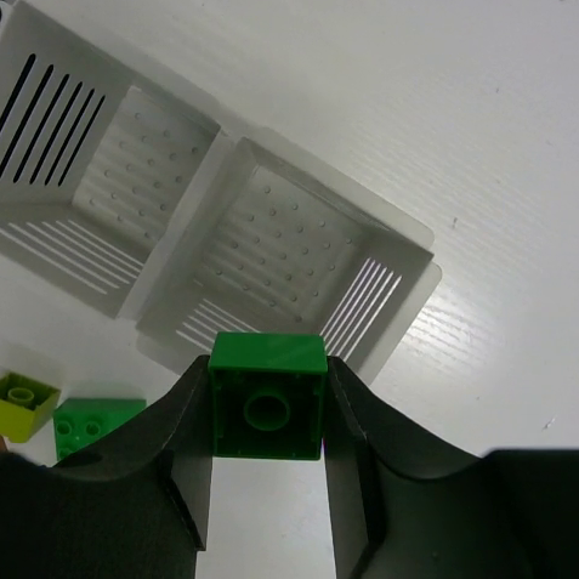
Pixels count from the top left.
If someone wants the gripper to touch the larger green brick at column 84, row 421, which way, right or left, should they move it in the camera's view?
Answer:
left
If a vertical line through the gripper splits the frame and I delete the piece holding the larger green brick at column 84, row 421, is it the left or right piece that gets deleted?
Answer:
left
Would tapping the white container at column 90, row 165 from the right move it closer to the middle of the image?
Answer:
no
